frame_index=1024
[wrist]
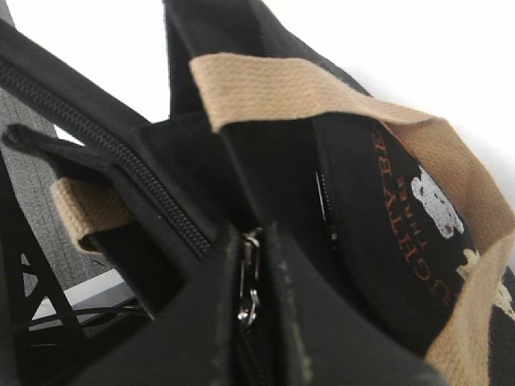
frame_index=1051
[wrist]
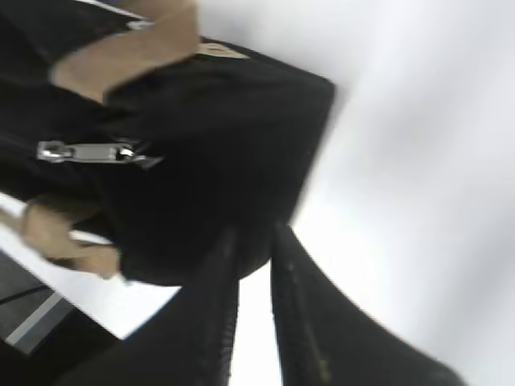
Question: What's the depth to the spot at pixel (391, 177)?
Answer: 12.6 inches

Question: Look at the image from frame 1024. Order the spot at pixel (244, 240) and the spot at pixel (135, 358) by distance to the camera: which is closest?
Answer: the spot at pixel (135, 358)

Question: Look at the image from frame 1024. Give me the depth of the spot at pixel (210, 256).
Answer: 3.8 inches

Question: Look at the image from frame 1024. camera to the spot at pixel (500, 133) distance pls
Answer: 10.3 inches

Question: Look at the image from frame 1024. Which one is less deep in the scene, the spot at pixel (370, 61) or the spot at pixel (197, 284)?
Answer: the spot at pixel (197, 284)

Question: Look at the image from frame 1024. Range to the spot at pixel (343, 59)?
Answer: 12.1 inches

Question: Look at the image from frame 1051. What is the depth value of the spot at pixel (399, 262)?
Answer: 12.7 inches

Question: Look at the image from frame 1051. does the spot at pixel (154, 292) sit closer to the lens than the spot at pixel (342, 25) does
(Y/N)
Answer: N

